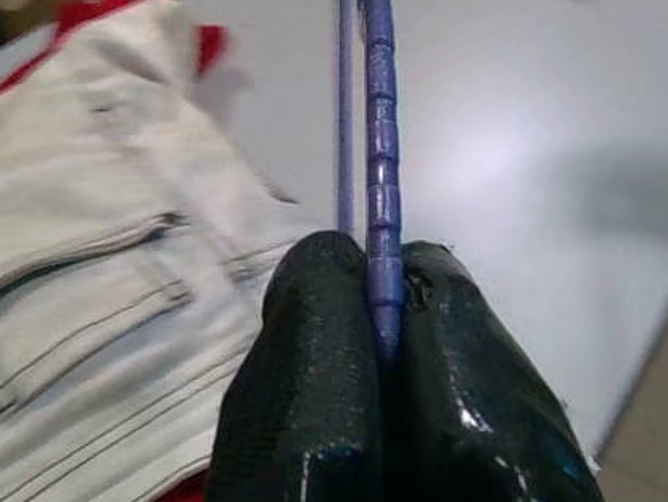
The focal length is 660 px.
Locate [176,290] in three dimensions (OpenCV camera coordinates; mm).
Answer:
(-63, 16, 263)

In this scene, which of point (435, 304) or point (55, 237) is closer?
point (435, 304)

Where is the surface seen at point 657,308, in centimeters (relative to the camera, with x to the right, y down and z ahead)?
(14.3, 2.5, 29.7)

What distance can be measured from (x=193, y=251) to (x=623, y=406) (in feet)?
0.606

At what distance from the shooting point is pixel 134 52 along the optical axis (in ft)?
1.362

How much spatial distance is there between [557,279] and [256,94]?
283mm

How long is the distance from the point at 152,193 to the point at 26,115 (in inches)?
3.69

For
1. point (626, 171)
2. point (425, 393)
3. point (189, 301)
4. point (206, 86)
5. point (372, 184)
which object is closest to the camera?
point (425, 393)

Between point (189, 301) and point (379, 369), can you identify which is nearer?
point (379, 369)

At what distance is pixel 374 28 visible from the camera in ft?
0.327

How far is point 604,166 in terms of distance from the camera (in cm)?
37.1

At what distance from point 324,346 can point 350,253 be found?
0.86 inches

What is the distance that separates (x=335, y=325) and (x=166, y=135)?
30.7 cm

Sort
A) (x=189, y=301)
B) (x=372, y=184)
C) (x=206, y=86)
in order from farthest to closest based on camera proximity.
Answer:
(x=206, y=86), (x=189, y=301), (x=372, y=184)

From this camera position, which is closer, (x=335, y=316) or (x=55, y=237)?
(x=335, y=316)

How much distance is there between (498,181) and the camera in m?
0.376

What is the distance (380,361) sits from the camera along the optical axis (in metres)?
0.073

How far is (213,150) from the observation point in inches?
13.74

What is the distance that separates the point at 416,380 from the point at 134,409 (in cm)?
19.3

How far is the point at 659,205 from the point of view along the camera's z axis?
0.342 meters

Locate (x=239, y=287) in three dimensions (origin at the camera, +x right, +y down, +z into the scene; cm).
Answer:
(-3.9, 1.5, 27.1)

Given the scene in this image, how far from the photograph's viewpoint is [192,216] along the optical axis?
297 mm

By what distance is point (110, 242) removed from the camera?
277mm
